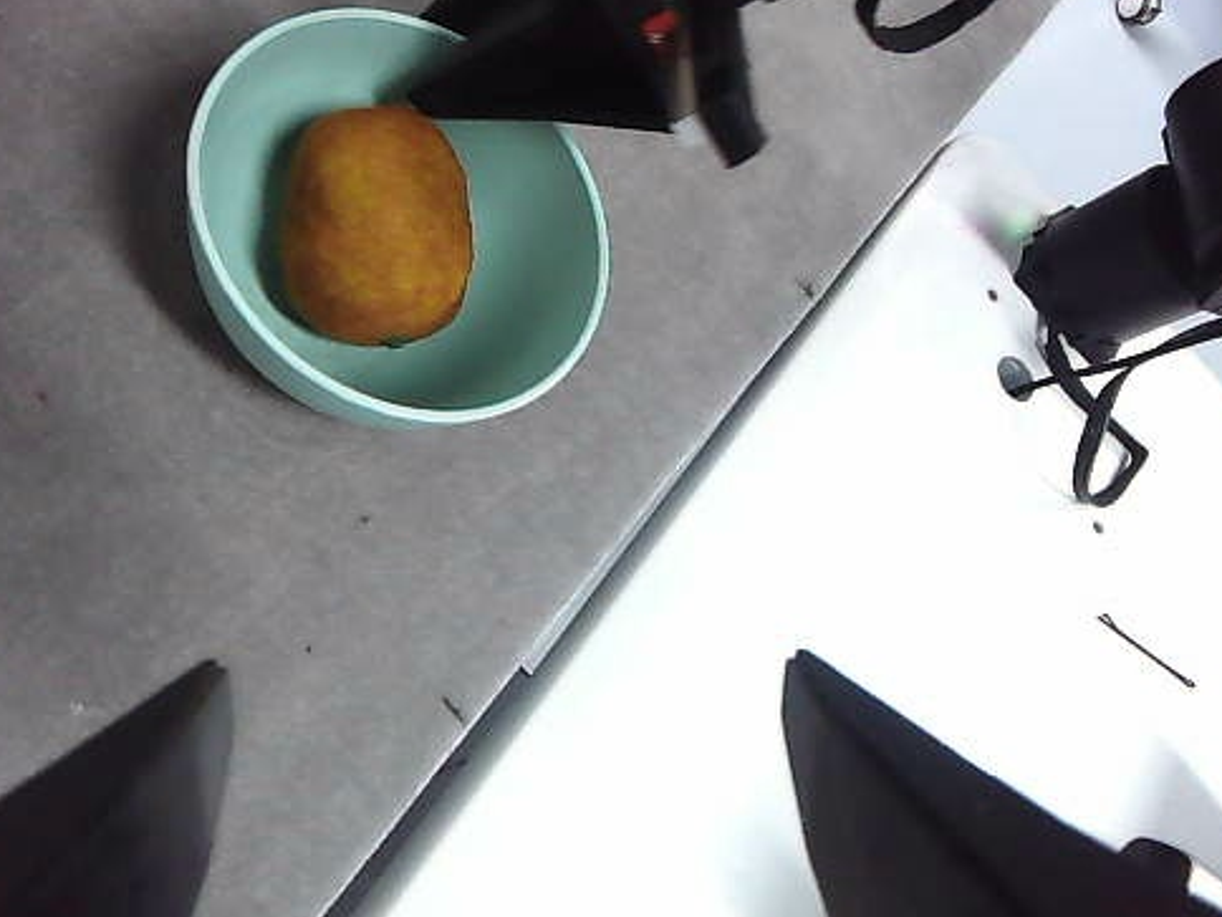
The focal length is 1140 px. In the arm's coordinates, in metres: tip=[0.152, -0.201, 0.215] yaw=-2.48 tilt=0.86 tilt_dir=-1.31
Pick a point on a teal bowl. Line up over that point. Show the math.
Teal bowl: pixel (531, 263)
Going straight down, the gripper lands at: (201, 821)
Error right in the picture ~ 0.078 m
Error up in the picture ~ 0.161 m
Picture right, in the arm's axes = (cos(yaw), sin(yaw)) = (cos(-2.48), sin(-2.48)) = (-0.789, -0.614)
Picture up, in the arm's axes = (-sin(yaw), cos(yaw)) = (0.614, -0.789)
Move = error right * picture right + error up * picture up = 0.078 * (-0.789, -0.614) + 0.161 * (0.614, -0.789) = (0.037, -0.175) m
Goal = tip + move = (0.152, -0.201) + (0.037, -0.175) = (0.189, -0.376) m
Length of the move = sqrt(0.037**2 + (-0.175)**2) = 0.179 m
Lined up to begin with (within 0.02 m)? 0.179 >= 0.02, so no
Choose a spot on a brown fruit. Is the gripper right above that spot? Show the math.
Brown fruit: pixel (377, 228)
Going straight down, the gripper lands at: (201, 821)
Error right in the picture ~ 0.022 m
Error up in the picture ~ 0.147 m
Picture right, in the arm's axes = (cos(yaw), sin(yaw)) = (cos(-2.48), sin(-2.48)) = (-0.789, -0.614)
Picture up, in the arm's axes = (-sin(yaw), cos(yaw)) = (0.614, -0.789)
Move = error right * picture right + error up * picture up = 0.022 * (-0.789, -0.614) + 0.147 * (0.614, -0.789) = (0.073, -0.129) m
Goal = tip + move = (0.152, -0.201) + (0.073, -0.129) = (0.225, -0.330) m
Length of the move = sqrt(0.073**2 + (-0.129)**2) = 0.148 m
Lined up (within 0.02 m)? 0.148 >= 0.02, so no
